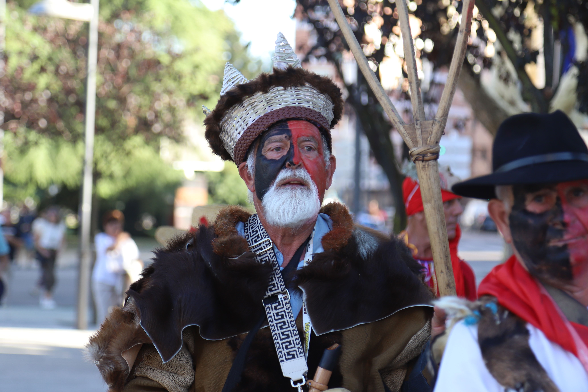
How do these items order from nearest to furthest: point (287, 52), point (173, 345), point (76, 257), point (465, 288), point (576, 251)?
point (576, 251)
point (173, 345)
point (287, 52)
point (465, 288)
point (76, 257)

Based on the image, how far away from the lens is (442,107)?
4.58 m

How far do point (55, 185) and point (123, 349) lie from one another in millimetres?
51996

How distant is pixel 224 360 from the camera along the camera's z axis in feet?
15.9

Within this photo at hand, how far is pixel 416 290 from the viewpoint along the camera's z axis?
496cm

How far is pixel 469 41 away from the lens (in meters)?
11.6

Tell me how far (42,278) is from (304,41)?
14.3 meters

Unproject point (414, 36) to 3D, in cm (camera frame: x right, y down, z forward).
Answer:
(90, -119, 1091)

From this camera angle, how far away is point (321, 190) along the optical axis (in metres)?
5.45

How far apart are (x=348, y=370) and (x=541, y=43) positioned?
8356 mm

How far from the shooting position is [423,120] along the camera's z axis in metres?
4.58

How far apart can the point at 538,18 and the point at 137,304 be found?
5.78m

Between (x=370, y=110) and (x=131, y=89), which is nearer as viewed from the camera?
(x=370, y=110)

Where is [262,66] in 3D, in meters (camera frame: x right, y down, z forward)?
(-1.29, -5.29, 59.41)

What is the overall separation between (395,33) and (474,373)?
7481 millimetres

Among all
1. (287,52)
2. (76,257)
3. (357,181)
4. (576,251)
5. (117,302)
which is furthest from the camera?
(76,257)

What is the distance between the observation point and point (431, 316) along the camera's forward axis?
5017mm

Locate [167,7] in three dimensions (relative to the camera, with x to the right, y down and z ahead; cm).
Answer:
(-323, -482, 3714)

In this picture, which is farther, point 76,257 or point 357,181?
point 76,257

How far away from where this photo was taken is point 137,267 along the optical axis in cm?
1896

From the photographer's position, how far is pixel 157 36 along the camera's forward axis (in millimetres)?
28507

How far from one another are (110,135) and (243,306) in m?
21.0

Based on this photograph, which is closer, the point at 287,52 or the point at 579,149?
the point at 579,149
